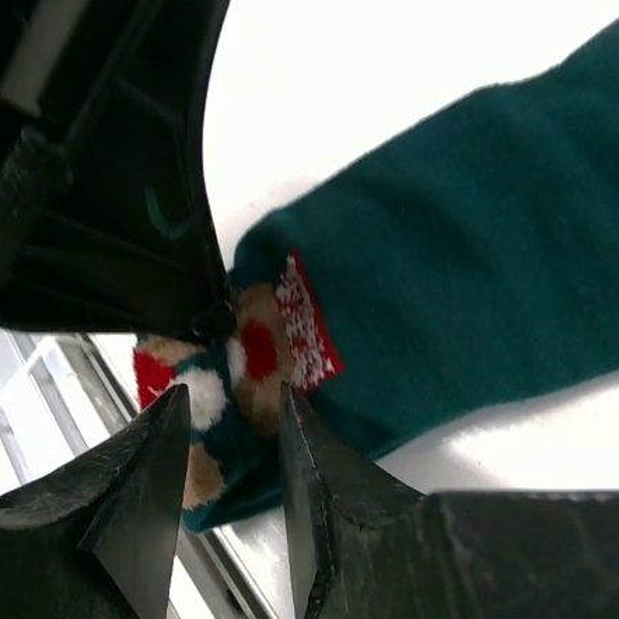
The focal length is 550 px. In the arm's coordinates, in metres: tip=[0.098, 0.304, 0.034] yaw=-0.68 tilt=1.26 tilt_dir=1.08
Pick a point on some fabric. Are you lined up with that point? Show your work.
Fabric: pixel (496, 259)
Spot straight below the gripper: (264, 412)
Error right in the image ≈ 0.069 m
Error up in the image ≈ 0.031 m
Image right, in the arm's axes = (cos(yaw), sin(yaw)) = (cos(-0.68), sin(-0.68)) = (0.778, -0.629)
Image up, in the arm's axes = (-sin(yaw), cos(yaw)) = (0.629, 0.778)
Move = error right * image right + error up * image up = 0.069 * (0.778, -0.629) + 0.031 * (0.629, 0.778) = (0.073, -0.019) m
New position = tip + move = (0.098, 0.304) + (0.073, -0.019) = (0.171, 0.285) m
Length of the move = sqrt(0.073^2 + (-0.019)^2) = 0.075 m
Lined up (within 0.02 m)? 0.075 >= 0.02, so no
